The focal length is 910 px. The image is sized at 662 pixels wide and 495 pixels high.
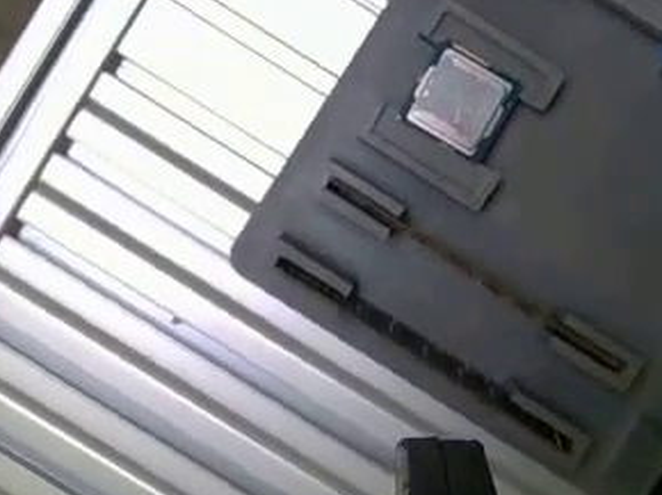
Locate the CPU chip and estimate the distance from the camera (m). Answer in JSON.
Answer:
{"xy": [459, 99], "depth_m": 0.347}

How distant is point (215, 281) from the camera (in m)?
0.377

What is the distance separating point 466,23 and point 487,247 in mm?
89

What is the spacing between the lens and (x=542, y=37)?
354mm

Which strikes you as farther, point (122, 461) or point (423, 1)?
point (122, 461)

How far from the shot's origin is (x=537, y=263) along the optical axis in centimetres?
36.2

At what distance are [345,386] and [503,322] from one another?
0.070 meters

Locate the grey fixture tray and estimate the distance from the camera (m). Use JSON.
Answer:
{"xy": [603, 233], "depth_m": 0.360}

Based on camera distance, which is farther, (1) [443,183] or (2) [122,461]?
(2) [122,461]

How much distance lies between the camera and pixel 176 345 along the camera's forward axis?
379 mm

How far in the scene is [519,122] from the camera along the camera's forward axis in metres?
0.358

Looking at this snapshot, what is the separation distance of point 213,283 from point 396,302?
0.249ft

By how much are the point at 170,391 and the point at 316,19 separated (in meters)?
0.165

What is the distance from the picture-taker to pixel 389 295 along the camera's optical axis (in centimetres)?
36.5

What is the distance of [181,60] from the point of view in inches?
14.56

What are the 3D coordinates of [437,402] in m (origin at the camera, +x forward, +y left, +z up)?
(0.373, -0.044, -0.064)

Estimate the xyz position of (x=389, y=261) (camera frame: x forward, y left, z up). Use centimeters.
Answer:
(36.3, -2.4, -0.5)

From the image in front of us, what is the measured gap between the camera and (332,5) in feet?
1.197
